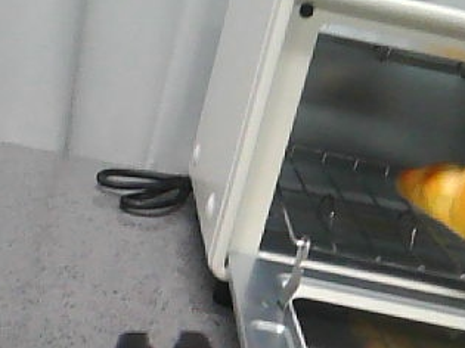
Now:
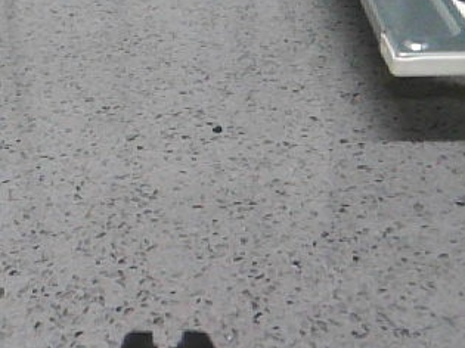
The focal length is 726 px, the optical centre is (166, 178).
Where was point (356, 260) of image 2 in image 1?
out of view
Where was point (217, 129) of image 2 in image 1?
out of view
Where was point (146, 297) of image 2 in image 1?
out of view
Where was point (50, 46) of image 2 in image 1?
out of view
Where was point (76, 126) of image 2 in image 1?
out of view
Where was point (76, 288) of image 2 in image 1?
out of view
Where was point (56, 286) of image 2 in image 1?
out of view
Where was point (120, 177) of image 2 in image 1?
out of view
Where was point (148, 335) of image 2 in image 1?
on the gripper
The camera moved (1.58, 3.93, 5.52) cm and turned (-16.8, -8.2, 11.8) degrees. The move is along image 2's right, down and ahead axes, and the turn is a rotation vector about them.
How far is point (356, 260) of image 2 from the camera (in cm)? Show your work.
Match in image 1: out of view, so can't triangulate
Depth ≈ 20.3 cm
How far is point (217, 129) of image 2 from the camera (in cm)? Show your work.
Match in image 1: out of view, so can't triangulate
Depth ≈ 26.5 cm
